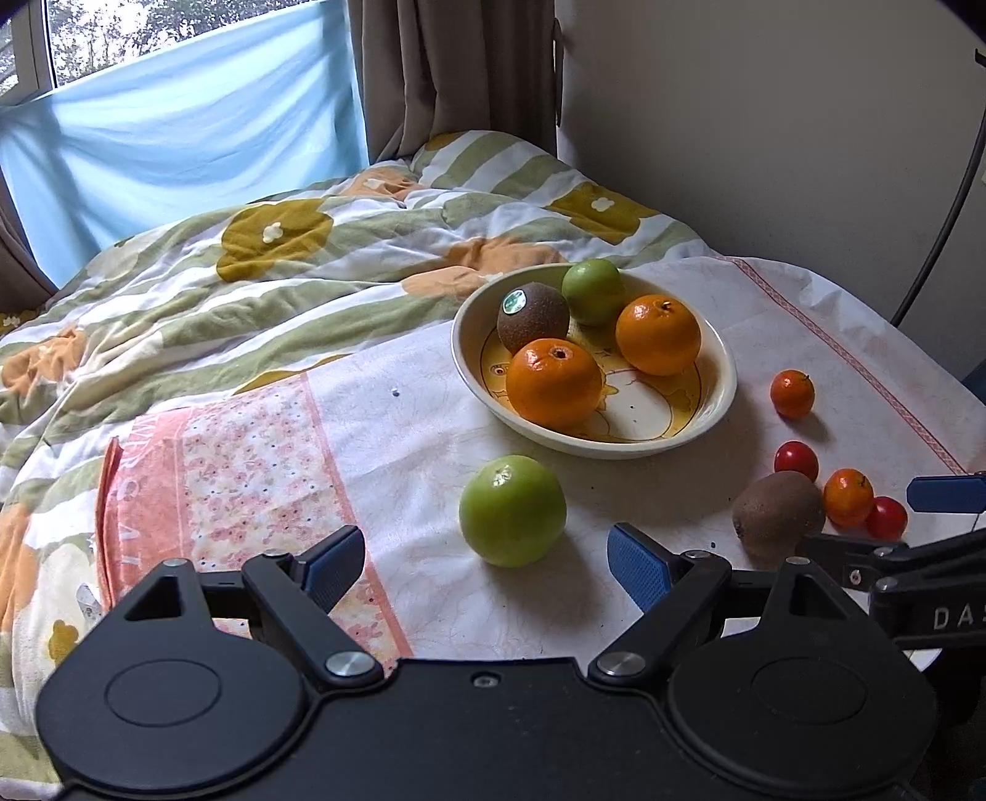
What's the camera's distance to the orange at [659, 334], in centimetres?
Approximately 28.2 centimetres.
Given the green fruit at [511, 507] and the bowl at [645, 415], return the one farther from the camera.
The bowl.
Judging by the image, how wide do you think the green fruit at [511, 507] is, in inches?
Approximately 2.0 inches.
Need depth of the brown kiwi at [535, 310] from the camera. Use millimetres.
Approximately 300 millimetres.
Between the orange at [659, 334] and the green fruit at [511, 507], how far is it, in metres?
Approximately 0.160 metres.
